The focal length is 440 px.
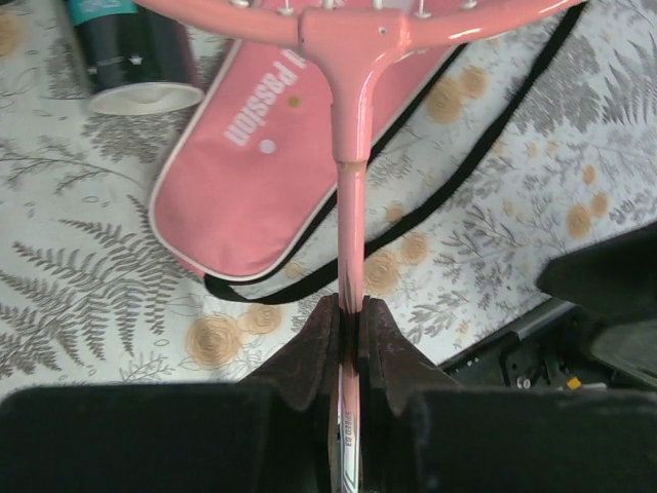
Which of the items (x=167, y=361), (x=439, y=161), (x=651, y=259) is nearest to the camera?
(x=651, y=259)

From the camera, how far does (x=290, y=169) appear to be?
321 mm

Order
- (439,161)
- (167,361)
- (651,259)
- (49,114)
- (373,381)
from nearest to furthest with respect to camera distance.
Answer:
1. (373,381)
2. (651,259)
3. (49,114)
4. (167,361)
5. (439,161)

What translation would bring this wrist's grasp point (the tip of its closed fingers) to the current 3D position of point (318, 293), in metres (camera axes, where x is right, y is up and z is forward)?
(-0.016, -0.017, 0.208)

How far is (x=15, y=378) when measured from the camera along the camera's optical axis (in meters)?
0.29

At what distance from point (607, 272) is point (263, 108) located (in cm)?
24.4

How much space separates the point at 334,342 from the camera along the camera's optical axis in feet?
0.34

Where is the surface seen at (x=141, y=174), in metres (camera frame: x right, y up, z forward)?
(-0.128, 0.050, 0.315)

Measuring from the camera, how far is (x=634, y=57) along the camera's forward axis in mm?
502

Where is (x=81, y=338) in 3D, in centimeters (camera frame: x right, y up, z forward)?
(-16.4, -6.2, 30.6)

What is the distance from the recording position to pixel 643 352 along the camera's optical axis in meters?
0.12

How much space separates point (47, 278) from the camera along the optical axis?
298 mm

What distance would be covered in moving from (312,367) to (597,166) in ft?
1.72

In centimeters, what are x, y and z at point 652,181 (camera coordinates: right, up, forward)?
(41.0, 8.3, 52.4)

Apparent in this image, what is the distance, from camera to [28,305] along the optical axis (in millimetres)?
295

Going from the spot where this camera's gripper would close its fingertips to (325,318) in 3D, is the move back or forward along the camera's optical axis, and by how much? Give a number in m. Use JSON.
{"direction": "back", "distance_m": 0.032}

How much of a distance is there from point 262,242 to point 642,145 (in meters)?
0.49

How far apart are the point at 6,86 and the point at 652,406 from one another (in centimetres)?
35.6

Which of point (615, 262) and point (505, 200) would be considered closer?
point (615, 262)

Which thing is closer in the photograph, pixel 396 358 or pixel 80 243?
pixel 396 358

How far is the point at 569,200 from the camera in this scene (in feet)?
1.54

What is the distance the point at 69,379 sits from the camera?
0.30 metres

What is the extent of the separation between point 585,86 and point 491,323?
0.944 feet

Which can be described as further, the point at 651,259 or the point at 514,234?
the point at 514,234

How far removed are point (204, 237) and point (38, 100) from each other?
13.3cm

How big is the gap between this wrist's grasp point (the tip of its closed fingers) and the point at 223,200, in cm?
18.6

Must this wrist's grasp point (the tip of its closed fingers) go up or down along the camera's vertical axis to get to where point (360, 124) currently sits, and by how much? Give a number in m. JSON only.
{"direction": "up", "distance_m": 0.047}
